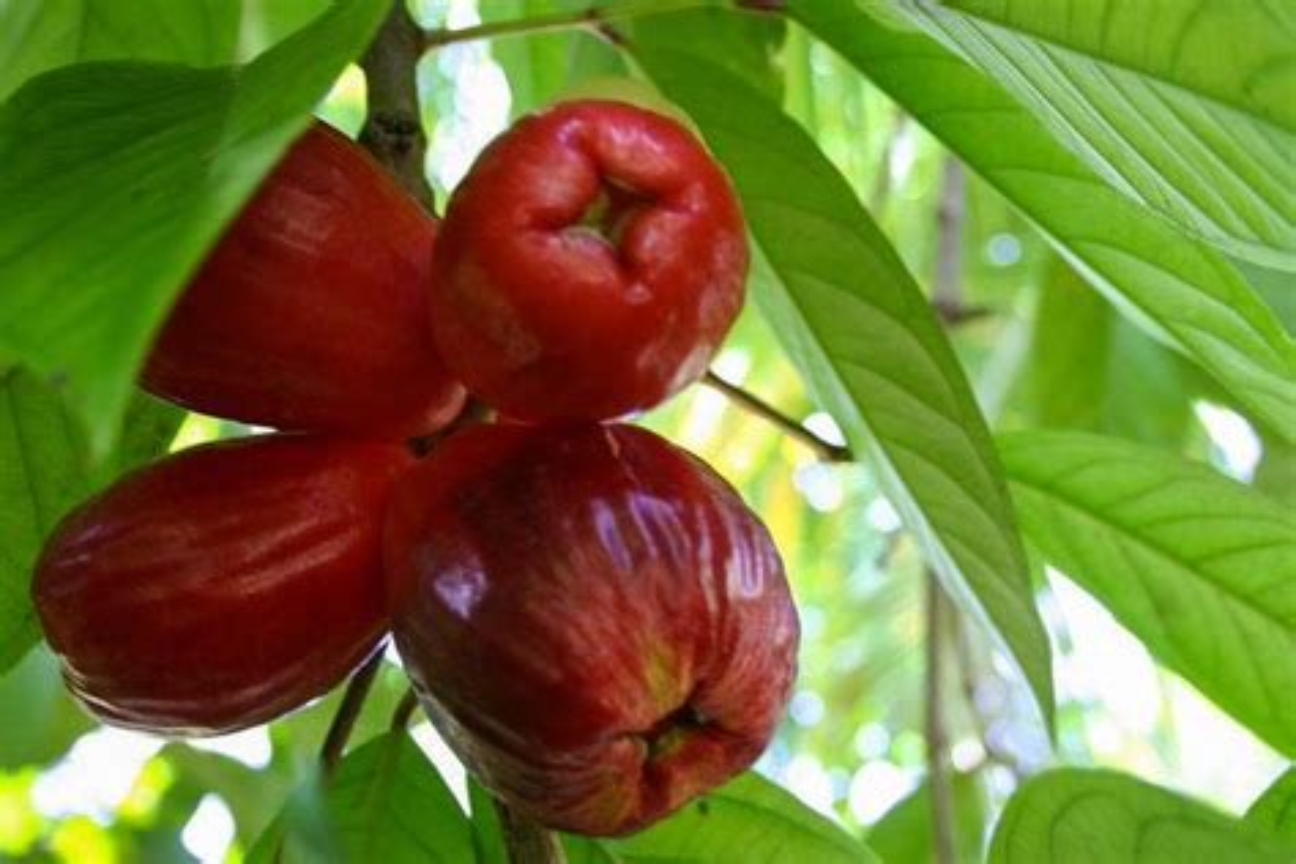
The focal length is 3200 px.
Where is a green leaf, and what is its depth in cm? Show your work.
Location: (868, 351)
Edge pixels: (693, 56), (1048, 723)
Apparent size = sqrt((1048 - 693)^2 + (723 - 56)^2) = 756 px
Physical size: about 13.2 cm
Depth = focal length * physical size / apparent size = 3200 * 13.2 / 756 = 55.9 cm
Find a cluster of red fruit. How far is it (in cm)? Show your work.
Location: (477, 529)
Edge pixels: (50, 632), (739, 304)
Apparent size = sqrt((739 - 50)^2 + (632 - 304)^2) = 763 px
Physical size: about 11.2 cm
Depth = focal length * physical size / apparent size = 3200 * 11.2 / 763 = 47.0 cm
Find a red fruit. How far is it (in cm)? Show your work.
Location: (586, 619)
Edge pixels: (433, 455), (734, 772)
Apparent size = sqrt((734 - 433)^2 + (772 - 455)^2) = 437 px
Physical size: about 6.3 cm
Depth = focal length * physical size / apparent size = 3200 * 6.3 / 437 = 46.1 cm
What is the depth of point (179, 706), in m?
0.492
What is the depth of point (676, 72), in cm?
59.2
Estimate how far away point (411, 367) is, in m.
0.493
